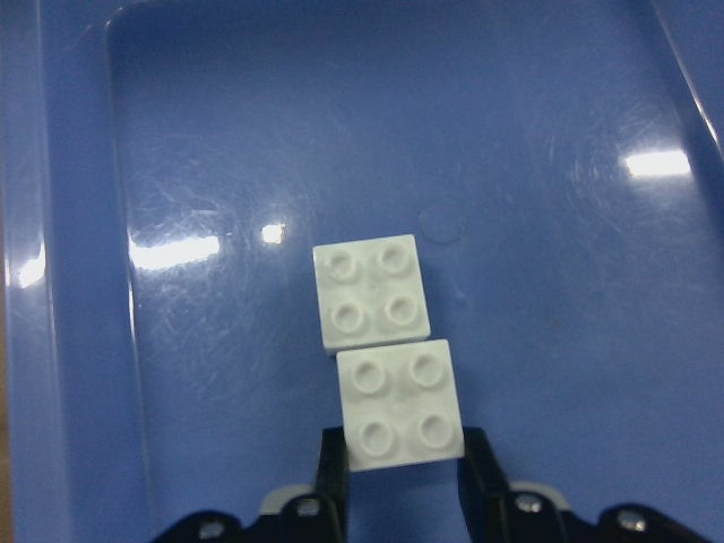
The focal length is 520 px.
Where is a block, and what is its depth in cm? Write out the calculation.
Location: (401, 412)
Opposite edges: (391, 346), (407, 463)
Apparent size = √((407 - 391)² + (463 - 346)²) = 118 px
True size ≈ 3.1 cm
Depth = focal length × true size / apparent size = 520 × 3.1 / 118 = 13.7 cm
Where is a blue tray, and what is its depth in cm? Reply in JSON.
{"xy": [534, 136], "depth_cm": 19.3}
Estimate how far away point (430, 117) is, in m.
0.195
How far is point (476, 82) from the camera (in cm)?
19.9
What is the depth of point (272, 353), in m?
0.170
